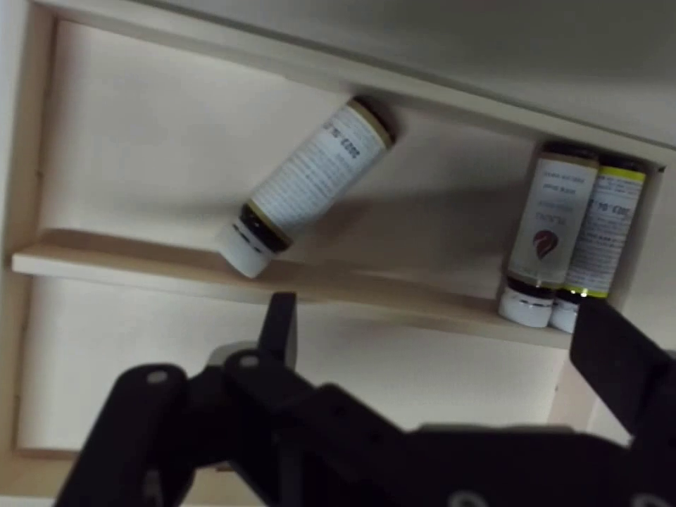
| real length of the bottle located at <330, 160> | 8 cm |
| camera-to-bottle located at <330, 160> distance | 19 cm |
